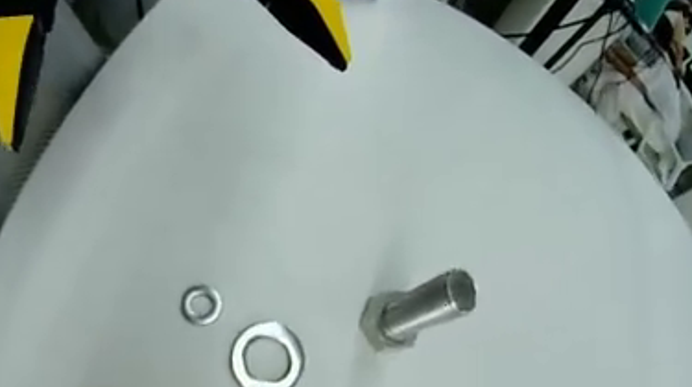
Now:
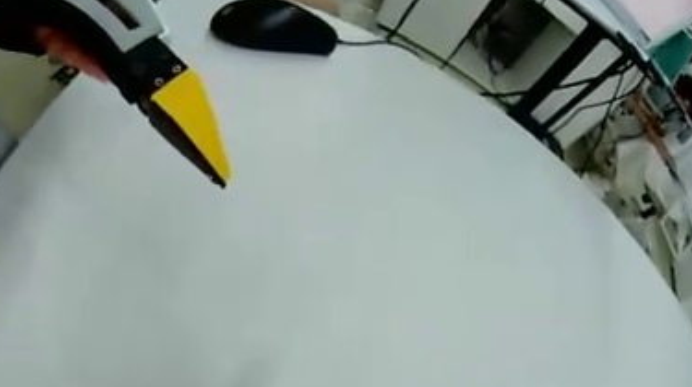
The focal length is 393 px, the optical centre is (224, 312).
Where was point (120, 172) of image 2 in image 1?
[227, 78]
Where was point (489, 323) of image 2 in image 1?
[552, 214]
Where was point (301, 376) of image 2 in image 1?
[432, 249]
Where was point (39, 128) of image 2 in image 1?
[127, 46]
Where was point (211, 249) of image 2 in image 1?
[331, 140]
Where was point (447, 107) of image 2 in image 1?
[476, 45]
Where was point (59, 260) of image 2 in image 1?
[183, 152]
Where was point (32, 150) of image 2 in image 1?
[125, 63]
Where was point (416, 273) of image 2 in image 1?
[491, 169]
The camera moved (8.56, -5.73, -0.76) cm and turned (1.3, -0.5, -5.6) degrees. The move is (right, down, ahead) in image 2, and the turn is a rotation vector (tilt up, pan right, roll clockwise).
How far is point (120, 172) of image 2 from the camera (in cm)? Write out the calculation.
Match in image 1: (227, 78)
Lens distortion: too large to triangulate
Estimated depth ~ 23.7 cm
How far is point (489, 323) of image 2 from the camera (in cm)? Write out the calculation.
Match in image 1: (552, 214)
Lens distortion: too large to triangulate
Estimated depth ~ 24.0 cm
